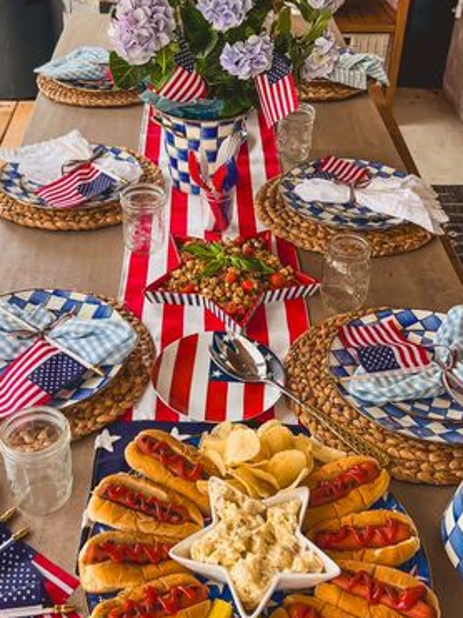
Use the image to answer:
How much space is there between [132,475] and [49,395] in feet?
0.65

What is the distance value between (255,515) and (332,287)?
571 mm

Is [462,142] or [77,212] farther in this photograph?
[462,142]

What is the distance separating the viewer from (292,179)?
1.74 m

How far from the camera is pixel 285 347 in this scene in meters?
1.33

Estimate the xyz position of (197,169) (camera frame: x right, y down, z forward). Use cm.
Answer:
(-7, -28, 168)

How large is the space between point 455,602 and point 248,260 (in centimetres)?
64

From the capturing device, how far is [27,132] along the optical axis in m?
1.90

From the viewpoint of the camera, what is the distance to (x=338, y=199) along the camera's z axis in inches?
65.1

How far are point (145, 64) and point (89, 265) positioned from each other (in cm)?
38

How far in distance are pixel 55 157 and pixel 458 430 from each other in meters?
1.00

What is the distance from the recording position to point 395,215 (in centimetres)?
160

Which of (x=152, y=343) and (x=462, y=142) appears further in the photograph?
(x=462, y=142)

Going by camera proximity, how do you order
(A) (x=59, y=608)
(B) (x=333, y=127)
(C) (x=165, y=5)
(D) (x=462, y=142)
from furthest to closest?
1. (D) (x=462, y=142)
2. (B) (x=333, y=127)
3. (C) (x=165, y=5)
4. (A) (x=59, y=608)

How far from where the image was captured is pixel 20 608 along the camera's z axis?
3.04 feet

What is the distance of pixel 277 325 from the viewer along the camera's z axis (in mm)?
1380

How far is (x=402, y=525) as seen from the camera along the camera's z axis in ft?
3.22

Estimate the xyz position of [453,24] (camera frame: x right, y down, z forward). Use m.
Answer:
(1.04, -1.33, 3.89)

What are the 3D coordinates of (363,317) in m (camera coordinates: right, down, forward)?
(0.21, 0.01, 1.34)

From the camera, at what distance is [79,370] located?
120 centimetres

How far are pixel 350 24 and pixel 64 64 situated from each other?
5.64ft

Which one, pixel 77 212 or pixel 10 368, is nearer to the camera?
pixel 10 368

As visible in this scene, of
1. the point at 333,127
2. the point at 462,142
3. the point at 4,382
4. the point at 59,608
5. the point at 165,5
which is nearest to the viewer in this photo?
the point at 59,608
